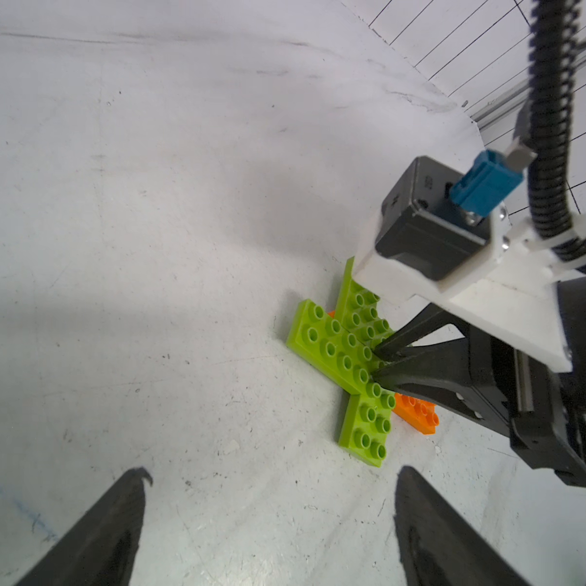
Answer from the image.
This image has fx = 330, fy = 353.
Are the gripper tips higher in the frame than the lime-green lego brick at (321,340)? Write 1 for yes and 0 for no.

0

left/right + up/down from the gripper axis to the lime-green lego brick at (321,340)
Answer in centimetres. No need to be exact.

4 to the right, 3 down

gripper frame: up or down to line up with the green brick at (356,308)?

down

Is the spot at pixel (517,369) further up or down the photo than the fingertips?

up

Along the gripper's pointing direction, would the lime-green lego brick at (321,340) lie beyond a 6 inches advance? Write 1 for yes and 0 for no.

0

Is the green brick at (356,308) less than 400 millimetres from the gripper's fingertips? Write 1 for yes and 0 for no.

1

